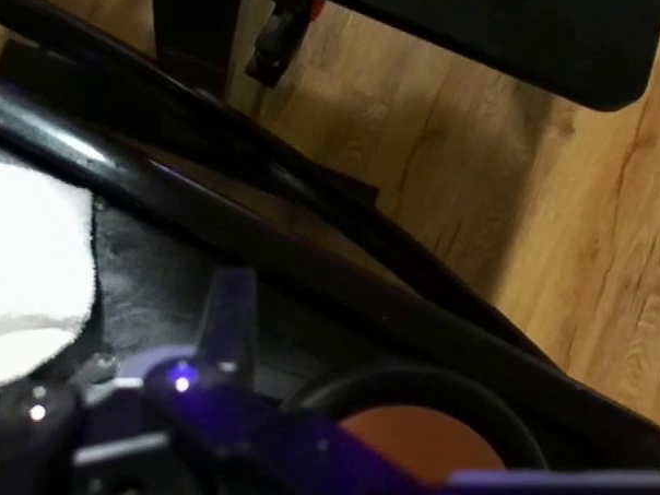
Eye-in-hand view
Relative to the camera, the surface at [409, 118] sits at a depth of 137.9 centimeters.
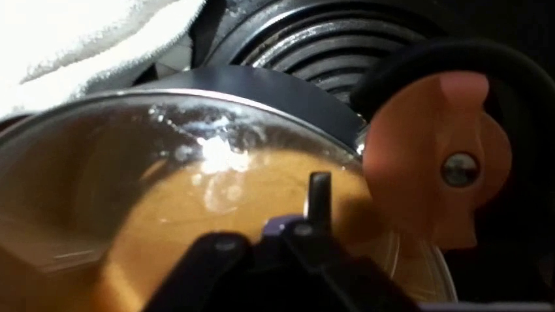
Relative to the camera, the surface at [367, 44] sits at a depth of 29.8 centimeters.
